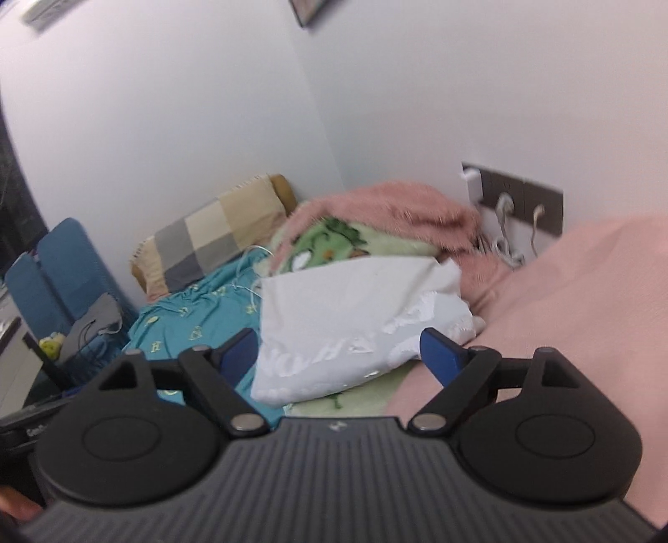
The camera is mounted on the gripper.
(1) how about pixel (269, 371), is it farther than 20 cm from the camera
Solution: yes
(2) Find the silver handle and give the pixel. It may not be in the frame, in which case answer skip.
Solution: skip
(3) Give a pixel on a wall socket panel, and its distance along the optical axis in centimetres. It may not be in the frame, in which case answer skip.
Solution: (517, 201), 49 cm
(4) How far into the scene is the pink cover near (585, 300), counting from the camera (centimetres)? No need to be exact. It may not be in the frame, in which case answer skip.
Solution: The z-distance from the camera to the pink cover near (585, 300) is 19 cm.
